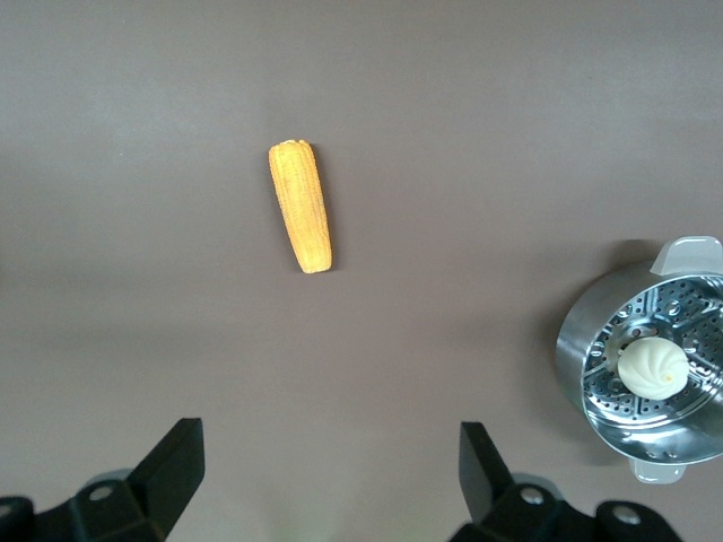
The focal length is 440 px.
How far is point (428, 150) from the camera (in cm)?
51.8
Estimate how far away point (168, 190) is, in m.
0.54
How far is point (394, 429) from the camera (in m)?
0.61
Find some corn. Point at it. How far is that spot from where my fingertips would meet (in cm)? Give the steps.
Where the fingertips would meet: at (335, 431), depth ≈ 16.4 cm
Corn: at (292, 163), depth ≈ 48.4 cm
Forward = object depth - fingertip depth = 48.4 - 16.4 = 32.0 cm
Right of the fingertips ≈ -6.9 cm
Down from the fingertips ≈ -18.1 cm
Total distance = √(forward² + right² + down²) = √(32.0² + (-6.9)² + (-18.1)²) = 37.4 cm
